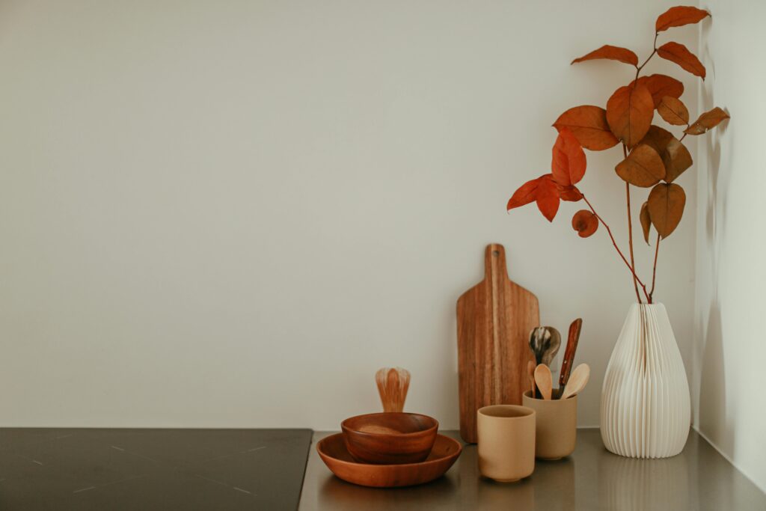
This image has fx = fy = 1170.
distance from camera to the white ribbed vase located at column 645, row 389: 1.9 meters.
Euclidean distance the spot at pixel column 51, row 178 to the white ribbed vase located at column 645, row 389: 1.1 meters.
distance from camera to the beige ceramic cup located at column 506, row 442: 1.8 meters.
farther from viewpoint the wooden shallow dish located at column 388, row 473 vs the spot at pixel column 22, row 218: The spot at pixel column 22, row 218.
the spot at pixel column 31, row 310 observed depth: 2.1 meters.
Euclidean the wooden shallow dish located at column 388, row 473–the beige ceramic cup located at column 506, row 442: 0.2 meters.
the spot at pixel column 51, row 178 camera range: 2.1 meters.
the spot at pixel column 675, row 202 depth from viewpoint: 1.9 meters.
